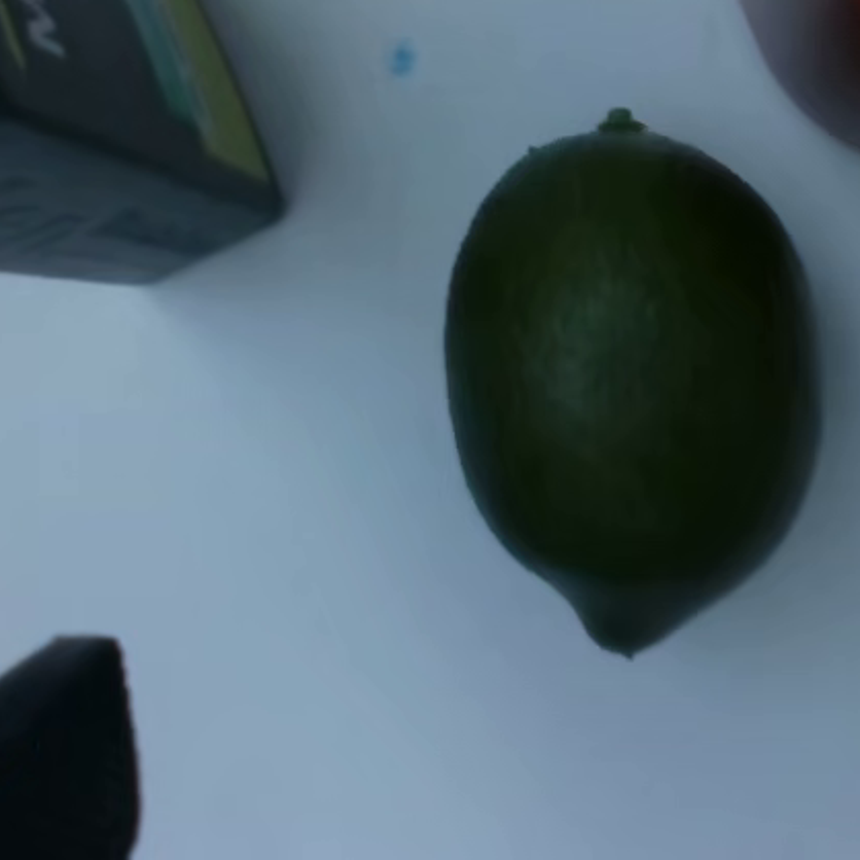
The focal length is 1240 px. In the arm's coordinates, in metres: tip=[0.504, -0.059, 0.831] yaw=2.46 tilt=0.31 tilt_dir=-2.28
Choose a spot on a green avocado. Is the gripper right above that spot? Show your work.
Green avocado: at (628, 379)
Spot straight below the gripper: (593, 554)
Error right in the image ≈ 0.005 m
Error up in the image ≈ 0.026 m
Image right, in the arm's axes = (cos(yaw), sin(yaw)) = (cos(2.46), sin(2.46)) = (-0.777, 0.630)
Image up, in the arm's axes = (-sin(yaw), cos(yaw)) = (-0.630, -0.777)
Move = error right × image right + error up × image up = 0.005 × (-0.777, 0.630) + 0.026 × (-0.630, -0.777) = (-0.020, -0.017) m
New position = tip + move = (0.504, -0.059) + (-0.020, -0.017) = (0.484, -0.076) m
Length of the move = √((-0.020)² + (-0.017)²) = 0.026 m
Lined up (within 0.02 m)? 0.026 ≥ 0.02, so no
